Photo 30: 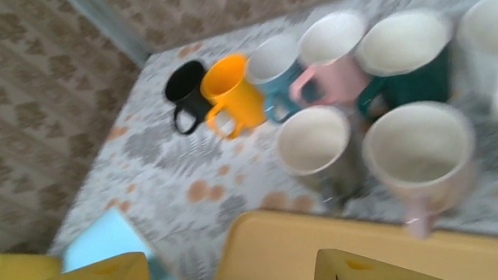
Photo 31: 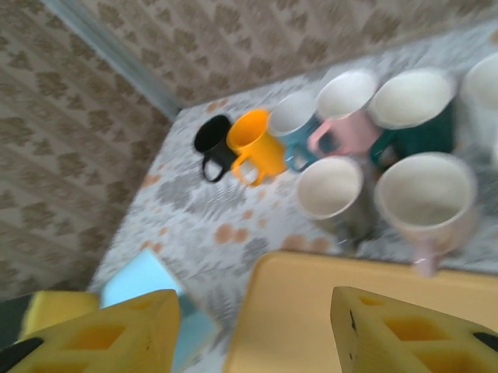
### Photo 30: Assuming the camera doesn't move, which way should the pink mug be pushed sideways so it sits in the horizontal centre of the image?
left

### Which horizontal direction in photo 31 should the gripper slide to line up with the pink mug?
right

